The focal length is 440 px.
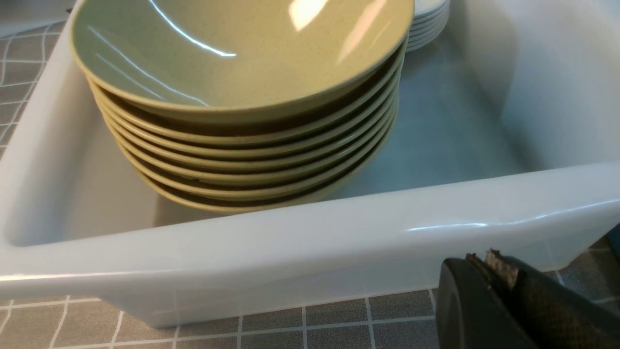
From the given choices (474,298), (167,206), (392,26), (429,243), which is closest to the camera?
(474,298)

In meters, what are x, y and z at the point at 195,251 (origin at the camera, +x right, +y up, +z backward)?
(-0.053, -0.033, -0.199)

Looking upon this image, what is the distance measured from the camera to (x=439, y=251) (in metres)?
0.201

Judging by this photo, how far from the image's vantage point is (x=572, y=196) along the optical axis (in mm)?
199

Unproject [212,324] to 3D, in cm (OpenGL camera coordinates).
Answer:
(-7.6, -11.1, -33.7)

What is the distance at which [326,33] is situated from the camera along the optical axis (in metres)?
0.343

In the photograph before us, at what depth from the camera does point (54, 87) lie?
0.982 ft

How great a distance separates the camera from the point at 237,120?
22.9cm

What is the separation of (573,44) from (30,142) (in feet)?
1.217

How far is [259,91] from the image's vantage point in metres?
0.334

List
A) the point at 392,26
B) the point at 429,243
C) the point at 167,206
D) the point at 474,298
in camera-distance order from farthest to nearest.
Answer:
the point at 167,206 → the point at 392,26 → the point at 429,243 → the point at 474,298

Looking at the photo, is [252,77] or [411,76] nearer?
[252,77]

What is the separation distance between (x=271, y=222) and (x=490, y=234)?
0.099 m

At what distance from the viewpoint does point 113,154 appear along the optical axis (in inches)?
13.27

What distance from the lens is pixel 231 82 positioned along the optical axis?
0.342 m

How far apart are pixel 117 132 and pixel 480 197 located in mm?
218

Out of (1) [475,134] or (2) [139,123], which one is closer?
(2) [139,123]

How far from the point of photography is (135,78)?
298 millimetres

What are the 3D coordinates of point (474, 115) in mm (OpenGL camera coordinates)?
(162, 64, -439)

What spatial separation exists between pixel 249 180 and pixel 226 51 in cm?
15.0

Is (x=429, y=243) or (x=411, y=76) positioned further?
(x=411, y=76)

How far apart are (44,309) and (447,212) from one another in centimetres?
33.6

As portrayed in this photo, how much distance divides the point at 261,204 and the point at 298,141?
5.0cm
